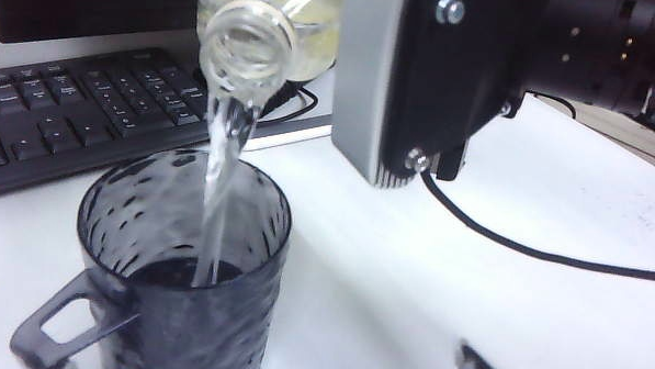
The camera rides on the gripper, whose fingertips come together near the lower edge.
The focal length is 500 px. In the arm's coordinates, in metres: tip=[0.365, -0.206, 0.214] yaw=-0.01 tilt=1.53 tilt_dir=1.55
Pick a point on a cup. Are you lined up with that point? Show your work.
Cup: pixel (180, 345)
Spot straight below the gripper: below the picture
Gap right in the picture ≈ -0.029 m
Gap up in the picture ≈ 0.054 m
Picture right, in the arm's axes = (cos(yaw), sin(yaw)) = (cos(-0.01), sin(-0.01)) = (1.000, -0.010)
Picture up, in the arm's axes = (-sin(yaw), cos(yaw)) = (0.010, 1.000)
Move = gap right * picture right + gap up * picture up = -0.029 * (1.000, -0.010) + 0.054 * (0.010, 1.000) = (-0.028, 0.054) m
Goal = tip + move = (0.365, -0.206) + (-0.028, 0.054) = (0.337, -0.152) m
Length of the move = sqrt((-0.028)^2 + 0.054^2) = 0.061 m
Lined up (within 0.02 m)? 0.061 >= 0.02, so no
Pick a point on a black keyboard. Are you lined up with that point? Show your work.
Black keyboard: pixel (32, 123)
Spot straight below the gripper: below the picture
Gap right in the picture ≈ -0.165 m
Gap up in the picture ≈ 0.229 m
Picture right, in the arm's axes = (cos(yaw), sin(yaw)) = (cos(-0.01), sin(-0.01)) = (1.000, -0.010)
Picture up, in the arm's axes = (-sin(yaw), cos(yaw)) = (0.010, 1.000)
Move = gap right * picture right + gap up * picture up = -0.165 * (1.000, -0.010) + 0.229 * (0.010, 1.000) = (-0.163, 0.231) m
Goal = tip + move = (0.365, -0.206) + (-0.163, 0.231) = (0.202, 0.025) m
Length of the move = sqrt((-0.163)^2 + 0.231^2) = 0.283 m
Lined up (within 0.02 m)? 0.283 >= 0.02, so no
